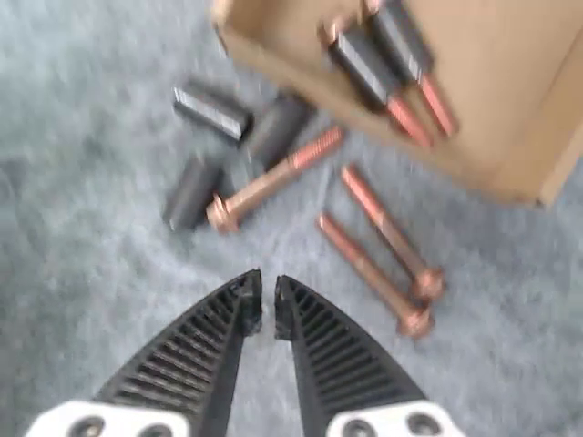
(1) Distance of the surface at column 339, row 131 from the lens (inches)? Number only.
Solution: 8.1
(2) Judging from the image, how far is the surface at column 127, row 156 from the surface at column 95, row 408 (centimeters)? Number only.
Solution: 16.1
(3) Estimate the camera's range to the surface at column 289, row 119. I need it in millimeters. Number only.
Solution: 202
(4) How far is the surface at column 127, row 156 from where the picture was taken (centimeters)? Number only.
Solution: 21.1
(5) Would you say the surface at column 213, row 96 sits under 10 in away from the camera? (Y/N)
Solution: Y
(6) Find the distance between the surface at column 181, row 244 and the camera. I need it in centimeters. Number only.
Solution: 20.8
